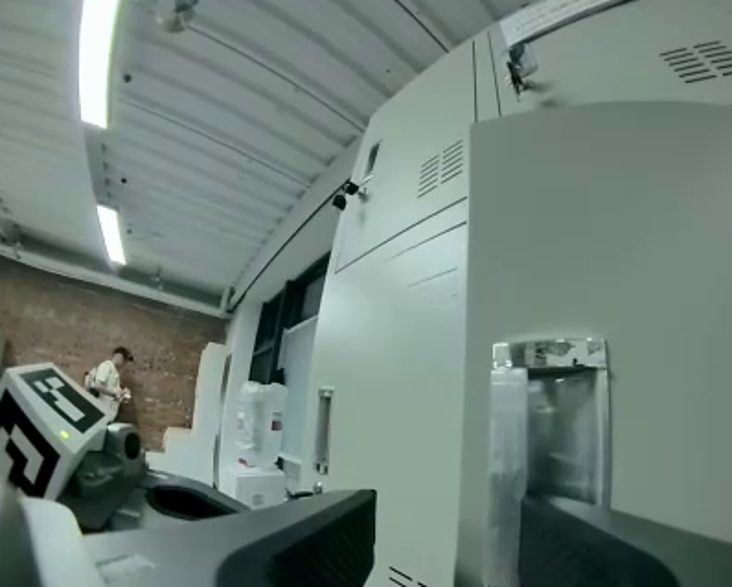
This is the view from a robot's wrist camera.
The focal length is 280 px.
Prompt: What's the depth to the point at 269,286 (feet)? Round it. Spell it out.
Response: twelve feet

Prompt: In this image, which is closer: the point at 285,394 or the point at 330,236?
Response: the point at 285,394

Prompt: Would the point at 269,166 be farther from the viewpoint than the point at 341,286? Return a boolean.
Response: true

Prompt: distance camera the point at 208,437
Use feet. Round it. Spell it out.
Response: ten feet

Prompt: The point at 377,431: more than 0.3 feet from the lens or not? Return a boolean.
Response: true

Prompt: Measure how far the point at 341,286 and the point at 269,286 are from each other. Use feet. Round it. Spell it out.
Response: eleven feet

